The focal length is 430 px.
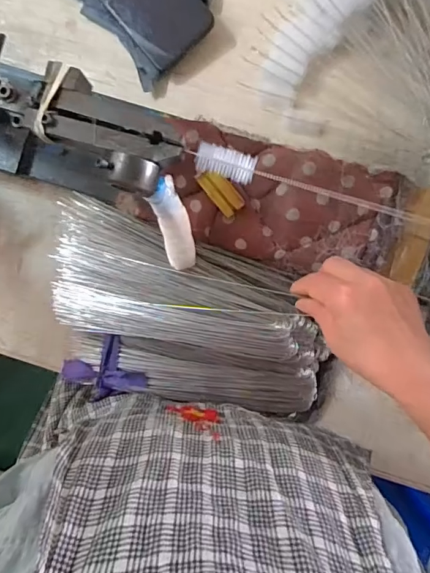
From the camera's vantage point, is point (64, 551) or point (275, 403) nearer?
point (64, 551)

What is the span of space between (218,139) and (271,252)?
0.12m

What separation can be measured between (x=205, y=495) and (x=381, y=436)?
274 mm

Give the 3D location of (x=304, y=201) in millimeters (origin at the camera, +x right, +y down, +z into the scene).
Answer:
(82, -78, 399)

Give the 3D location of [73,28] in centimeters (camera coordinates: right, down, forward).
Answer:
(-15.6, -28.4, 47.4)

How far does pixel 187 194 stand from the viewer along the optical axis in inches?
16.34

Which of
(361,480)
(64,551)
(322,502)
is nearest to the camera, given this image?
(64,551)

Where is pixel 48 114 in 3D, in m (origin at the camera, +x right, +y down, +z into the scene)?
(-0.120, -0.124, 0.311)

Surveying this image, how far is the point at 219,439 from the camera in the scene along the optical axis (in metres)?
0.32

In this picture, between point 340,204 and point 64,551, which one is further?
point 340,204

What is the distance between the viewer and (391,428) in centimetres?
46.0

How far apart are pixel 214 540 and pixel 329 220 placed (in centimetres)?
27.9

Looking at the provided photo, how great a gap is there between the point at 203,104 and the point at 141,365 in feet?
0.95

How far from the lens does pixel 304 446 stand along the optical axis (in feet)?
1.06

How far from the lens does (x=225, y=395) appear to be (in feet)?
1.49

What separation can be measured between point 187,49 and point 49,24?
159 millimetres

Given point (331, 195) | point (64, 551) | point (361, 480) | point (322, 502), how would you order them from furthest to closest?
point (331, 195)
point (361, 480)
point (322, 502)
point (64, 551)

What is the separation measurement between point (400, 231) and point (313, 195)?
0.09 m

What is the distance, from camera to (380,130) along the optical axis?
0.46 meters

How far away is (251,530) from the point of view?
248mm

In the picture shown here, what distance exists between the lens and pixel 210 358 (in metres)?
0.45

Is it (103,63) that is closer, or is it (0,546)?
(0,546)

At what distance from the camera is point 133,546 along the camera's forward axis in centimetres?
22.8
